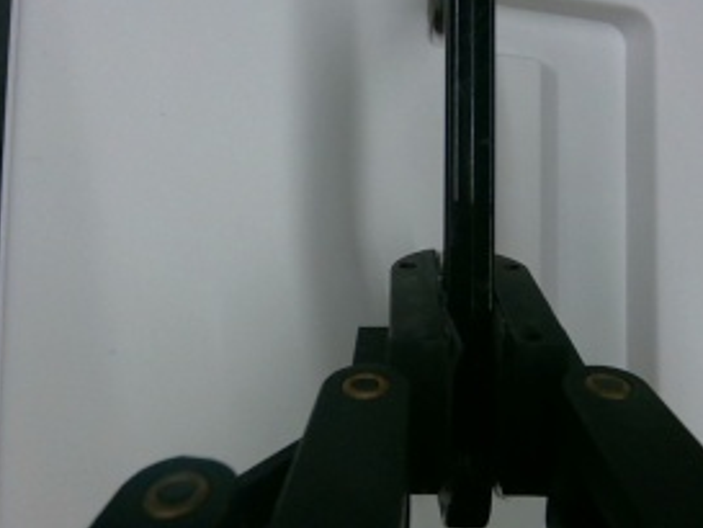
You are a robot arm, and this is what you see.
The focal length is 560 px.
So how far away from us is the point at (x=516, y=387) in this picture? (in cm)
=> 8.0 centimetres
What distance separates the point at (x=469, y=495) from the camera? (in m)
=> 0.091 metres
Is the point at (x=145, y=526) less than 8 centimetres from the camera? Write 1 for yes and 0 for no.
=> 1
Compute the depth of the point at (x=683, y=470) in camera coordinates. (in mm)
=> 58 millimetres
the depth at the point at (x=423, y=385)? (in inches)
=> 3.2 inches
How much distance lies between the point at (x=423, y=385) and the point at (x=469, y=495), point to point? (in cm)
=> 2.5 centimetres
